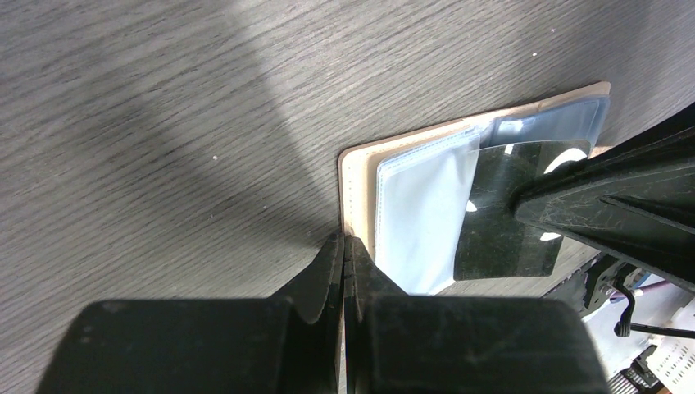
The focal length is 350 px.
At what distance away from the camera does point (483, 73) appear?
5.64 inches

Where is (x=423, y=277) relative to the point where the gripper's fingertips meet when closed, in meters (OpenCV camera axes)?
(0.043, 0.024, 0.037)

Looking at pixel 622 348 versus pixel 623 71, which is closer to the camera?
pixel 623 71

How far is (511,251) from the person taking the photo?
19.0cm

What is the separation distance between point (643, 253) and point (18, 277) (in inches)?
9.06

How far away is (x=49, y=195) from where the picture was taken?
9.3 centimetres

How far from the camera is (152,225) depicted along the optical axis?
110mm

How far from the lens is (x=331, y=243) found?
130mm

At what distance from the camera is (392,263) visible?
168 mm

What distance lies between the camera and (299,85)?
11.0 centimetres

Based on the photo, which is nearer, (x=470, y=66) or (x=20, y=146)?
(x=20, y=146)

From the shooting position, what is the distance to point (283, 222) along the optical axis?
0.134 m

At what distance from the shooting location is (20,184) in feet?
0.291

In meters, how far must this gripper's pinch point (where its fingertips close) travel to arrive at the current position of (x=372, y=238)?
0.015

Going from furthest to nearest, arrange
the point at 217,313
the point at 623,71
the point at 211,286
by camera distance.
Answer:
the point at 623,71 > the point at 211,286 > the point at 217,313

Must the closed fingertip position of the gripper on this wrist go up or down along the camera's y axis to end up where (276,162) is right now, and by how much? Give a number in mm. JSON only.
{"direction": "up", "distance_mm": 30}

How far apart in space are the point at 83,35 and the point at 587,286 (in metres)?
0.412

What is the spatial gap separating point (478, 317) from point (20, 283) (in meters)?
0.126

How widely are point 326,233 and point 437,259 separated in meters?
0.069

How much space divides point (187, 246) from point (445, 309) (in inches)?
4.22

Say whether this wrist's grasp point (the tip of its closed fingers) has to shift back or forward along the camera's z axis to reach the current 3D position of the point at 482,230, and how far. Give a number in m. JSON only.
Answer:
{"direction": "forward", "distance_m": 0.033}

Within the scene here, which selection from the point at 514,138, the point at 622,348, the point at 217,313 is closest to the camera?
the point at 217,313

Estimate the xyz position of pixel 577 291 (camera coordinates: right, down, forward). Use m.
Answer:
(0.223, 0.091, 0.340)

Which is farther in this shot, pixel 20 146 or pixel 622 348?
pixel 622 348

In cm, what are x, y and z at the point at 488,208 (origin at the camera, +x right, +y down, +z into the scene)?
(7.0, 0.5, 17.5)

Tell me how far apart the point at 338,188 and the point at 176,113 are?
6.2cm

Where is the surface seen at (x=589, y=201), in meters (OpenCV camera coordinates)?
(0.106, 0.002, 0.153)
